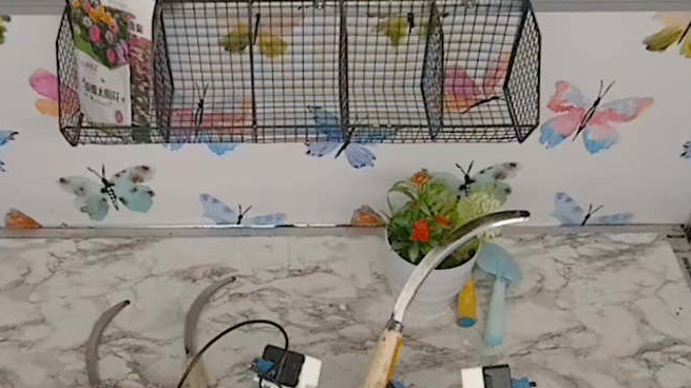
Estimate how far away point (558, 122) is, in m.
1.134
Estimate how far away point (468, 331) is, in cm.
111.1
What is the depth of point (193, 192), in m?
1.232
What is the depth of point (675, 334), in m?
1.110
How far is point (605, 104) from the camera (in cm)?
110.5
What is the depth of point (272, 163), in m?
1.190
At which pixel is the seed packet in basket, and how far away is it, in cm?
(111, 26), 89.2 cm
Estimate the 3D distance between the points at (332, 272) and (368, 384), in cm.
43.9
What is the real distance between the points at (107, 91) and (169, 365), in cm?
36.4
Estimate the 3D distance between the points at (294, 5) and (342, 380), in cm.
46.8
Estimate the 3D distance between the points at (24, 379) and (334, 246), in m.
0.490
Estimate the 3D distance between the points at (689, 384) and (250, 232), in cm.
66.4
